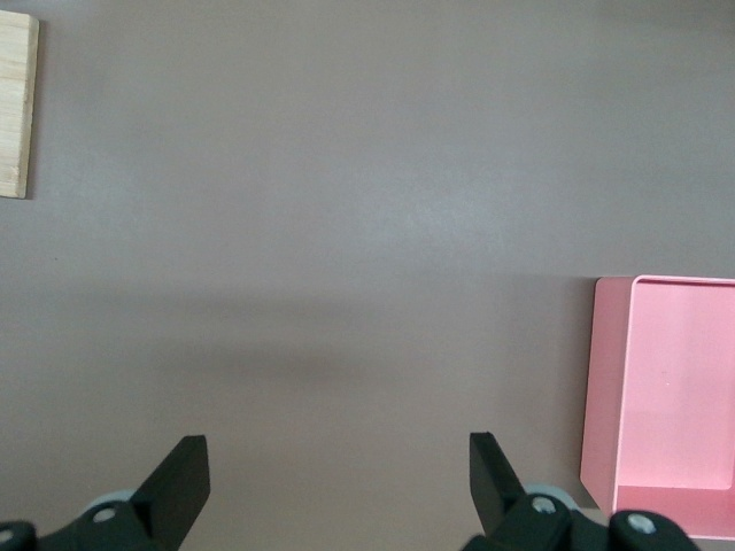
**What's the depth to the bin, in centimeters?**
62.9 cm, roughly.

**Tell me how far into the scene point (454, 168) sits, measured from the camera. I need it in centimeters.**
61.0 cm or so.

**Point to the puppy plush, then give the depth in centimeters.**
I'd need a view that shows the puppy plush, and this one doesn't.

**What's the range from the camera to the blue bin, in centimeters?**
I don't see the blue bin anywhere in the frame.

